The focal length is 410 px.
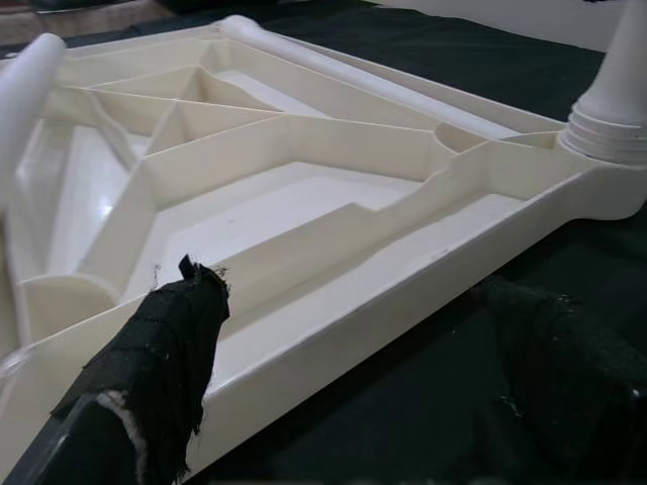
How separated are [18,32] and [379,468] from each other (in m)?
1.139

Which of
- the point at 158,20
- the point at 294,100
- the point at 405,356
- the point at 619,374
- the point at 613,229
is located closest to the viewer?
the point at 619,374

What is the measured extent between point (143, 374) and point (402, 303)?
0.103 m

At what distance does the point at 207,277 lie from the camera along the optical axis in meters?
0.095

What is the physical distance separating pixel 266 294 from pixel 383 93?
0.185 metres

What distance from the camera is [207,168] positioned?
0.818 ft

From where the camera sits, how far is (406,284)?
0.143 m

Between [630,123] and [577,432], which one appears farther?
[630,123]

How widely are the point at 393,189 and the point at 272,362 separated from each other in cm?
14.8

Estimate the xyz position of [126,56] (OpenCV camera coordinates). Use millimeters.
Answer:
(-206, -191, 421)

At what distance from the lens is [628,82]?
0.613 ft

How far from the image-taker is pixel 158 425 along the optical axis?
6.5 cm

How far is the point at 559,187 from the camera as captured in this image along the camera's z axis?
0.188 metres

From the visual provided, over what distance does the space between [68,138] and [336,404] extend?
0.976ft

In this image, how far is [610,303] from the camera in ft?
0.561

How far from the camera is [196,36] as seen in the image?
466 mm

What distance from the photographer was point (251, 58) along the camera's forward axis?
1.343 feet

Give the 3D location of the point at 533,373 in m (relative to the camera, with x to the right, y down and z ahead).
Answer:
(0.040, 0.026, 0.081)

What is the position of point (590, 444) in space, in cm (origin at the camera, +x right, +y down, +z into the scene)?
(4.2, 3.3, 6.7)

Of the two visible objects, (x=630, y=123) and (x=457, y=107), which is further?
(x=457, y=107)

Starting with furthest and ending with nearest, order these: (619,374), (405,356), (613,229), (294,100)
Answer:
(294,100) → (613,229) → (405,356) → (619,374)

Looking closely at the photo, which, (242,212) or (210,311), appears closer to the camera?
(210,311)
